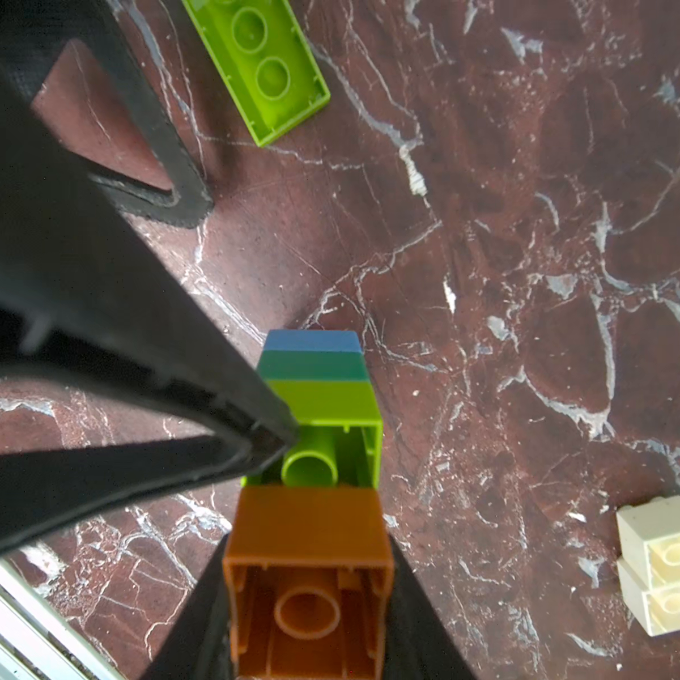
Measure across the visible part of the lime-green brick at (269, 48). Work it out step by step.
Actual span ≈ 3.3 cm
Opposite edges: (220, 74), (301, 32)
Span in the image = √((301 − 220)² + (74 − 32)²) = 91 px
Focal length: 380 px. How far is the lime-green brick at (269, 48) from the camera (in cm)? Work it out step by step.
Depth = focal length × actual span ÷ span in the image = 380 × 3.3 ÷ 91 = 13.8 cm
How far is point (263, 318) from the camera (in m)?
0.182
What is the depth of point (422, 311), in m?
0.178
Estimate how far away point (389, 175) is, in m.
0.161
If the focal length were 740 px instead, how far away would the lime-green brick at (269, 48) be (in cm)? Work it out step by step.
Depth = focal length × actual span ÷ span in the image = 740 × 3.3 ÷ 91 = 26.8 cm
